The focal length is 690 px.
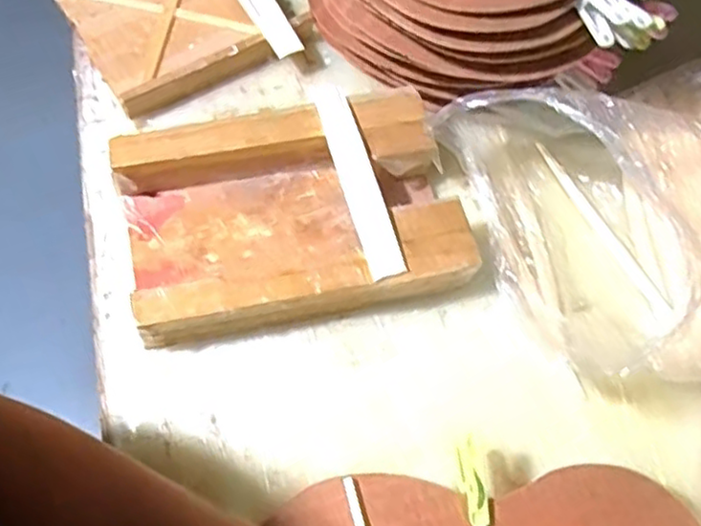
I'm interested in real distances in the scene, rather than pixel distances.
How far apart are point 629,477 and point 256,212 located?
1.123 ft

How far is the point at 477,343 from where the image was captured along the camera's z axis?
58.9 centimetres

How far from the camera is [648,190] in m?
0.461

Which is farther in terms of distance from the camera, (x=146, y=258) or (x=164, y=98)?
(x=164, y=98)

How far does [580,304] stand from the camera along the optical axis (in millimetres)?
583

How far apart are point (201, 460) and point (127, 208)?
0.714 feet

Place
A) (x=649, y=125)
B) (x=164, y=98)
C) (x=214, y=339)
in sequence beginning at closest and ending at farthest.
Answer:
1. (x=649, y=125)
2. (x=214, y=339)
3. (x=164, y=98)

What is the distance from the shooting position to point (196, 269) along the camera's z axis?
0.567 metres

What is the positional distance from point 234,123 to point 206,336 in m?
0.181

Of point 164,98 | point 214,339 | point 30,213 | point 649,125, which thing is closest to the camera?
point 649,125

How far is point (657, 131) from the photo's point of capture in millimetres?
484

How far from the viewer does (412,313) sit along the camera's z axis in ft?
1.927

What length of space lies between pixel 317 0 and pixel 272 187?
18.2 centimetres

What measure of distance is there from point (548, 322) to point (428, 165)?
0.547 feet

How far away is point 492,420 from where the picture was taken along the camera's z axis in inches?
23.42

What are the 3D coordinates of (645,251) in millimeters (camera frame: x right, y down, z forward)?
(254, -12, 623)

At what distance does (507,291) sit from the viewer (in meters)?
0.578

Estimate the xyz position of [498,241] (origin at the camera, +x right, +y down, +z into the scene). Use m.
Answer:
(0.123, -0.019, 0.590)

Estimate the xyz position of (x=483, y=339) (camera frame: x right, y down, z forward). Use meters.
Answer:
(0.109, 0.063, 0.588)

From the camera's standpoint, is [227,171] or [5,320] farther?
[5,320]

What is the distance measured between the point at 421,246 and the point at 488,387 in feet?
0.453

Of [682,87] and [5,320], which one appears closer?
[682,87]

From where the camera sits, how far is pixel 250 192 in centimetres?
59.6
